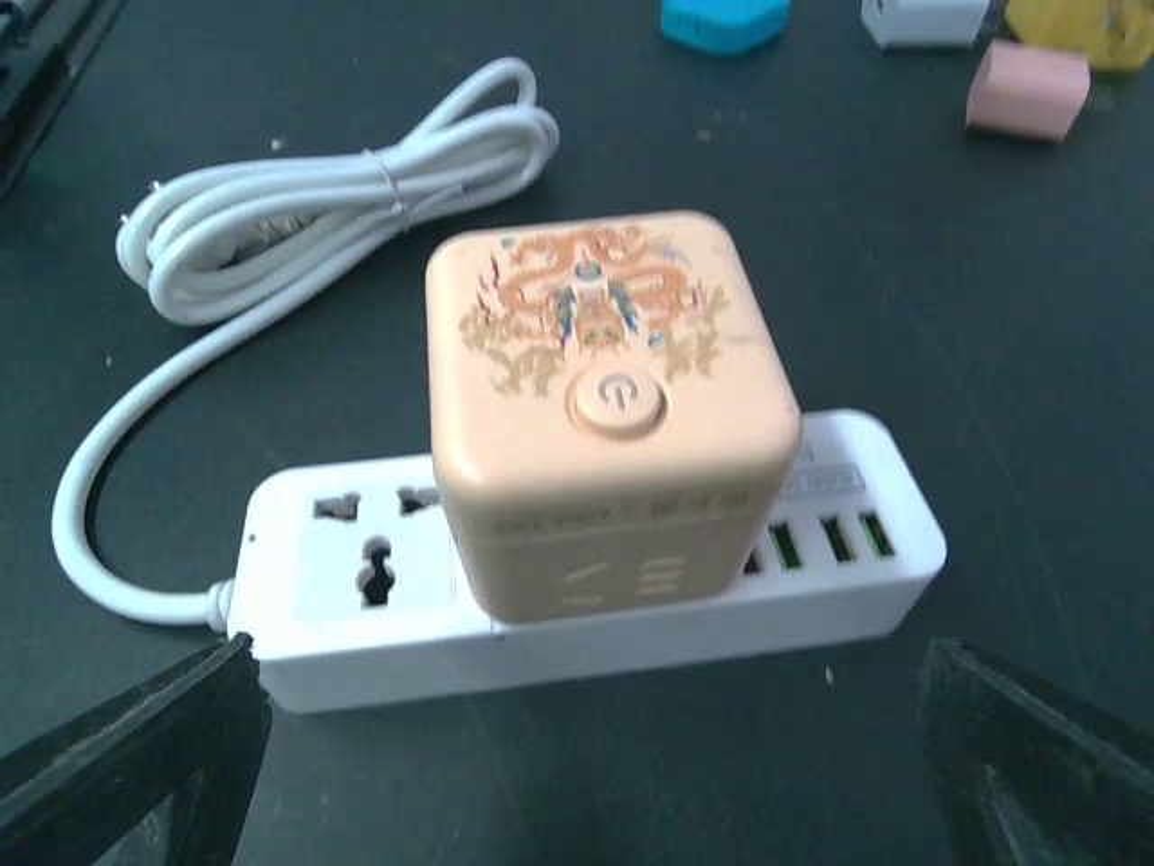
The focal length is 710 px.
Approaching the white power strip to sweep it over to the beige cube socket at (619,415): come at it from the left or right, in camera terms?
right
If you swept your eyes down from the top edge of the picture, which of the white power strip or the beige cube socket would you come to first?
the beige cube socket
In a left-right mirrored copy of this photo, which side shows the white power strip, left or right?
left
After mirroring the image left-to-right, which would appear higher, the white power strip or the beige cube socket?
the beige cube socket
